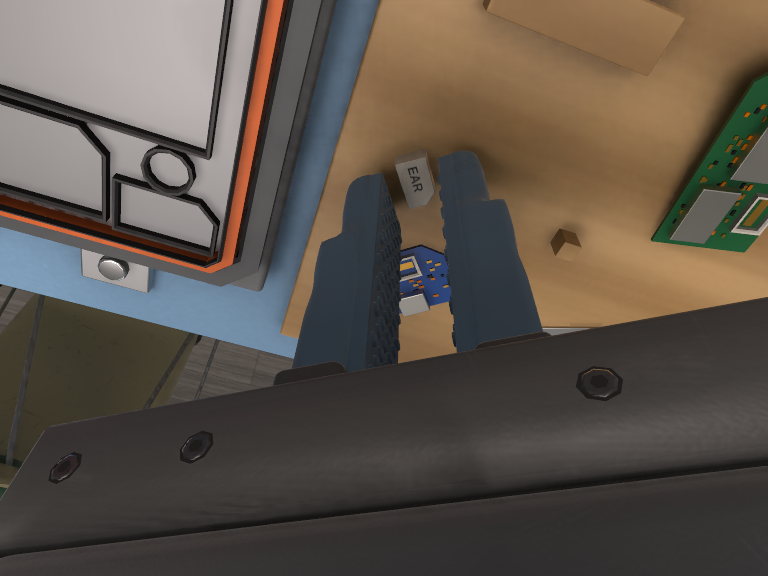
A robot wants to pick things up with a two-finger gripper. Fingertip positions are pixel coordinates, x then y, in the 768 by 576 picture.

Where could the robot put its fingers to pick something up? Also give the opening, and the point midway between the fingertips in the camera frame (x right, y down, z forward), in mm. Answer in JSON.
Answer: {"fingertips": [[366, 186], [469, 160]], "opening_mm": 32, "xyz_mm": [10, -34, 156]}

